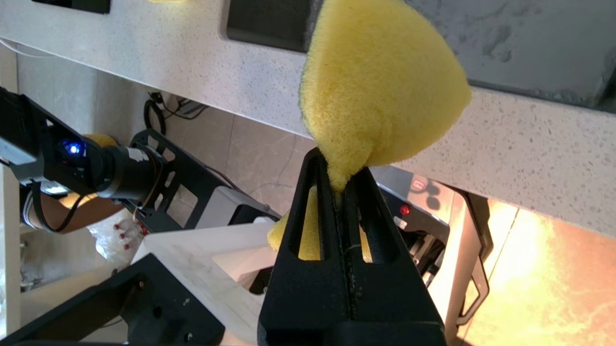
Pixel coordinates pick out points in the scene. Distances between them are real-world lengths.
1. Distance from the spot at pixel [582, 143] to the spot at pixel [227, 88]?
About 41.8 centimeters.
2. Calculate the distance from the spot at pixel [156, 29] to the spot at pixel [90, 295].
About 47.6 centimeters.
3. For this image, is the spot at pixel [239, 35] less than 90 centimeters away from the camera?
Yes.
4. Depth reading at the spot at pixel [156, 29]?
About 56.5 centimeters.
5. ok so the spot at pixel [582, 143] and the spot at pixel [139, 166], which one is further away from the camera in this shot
The spot at pixel [139, 166].
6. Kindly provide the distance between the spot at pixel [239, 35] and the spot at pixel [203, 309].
About 41.8 centimeters.
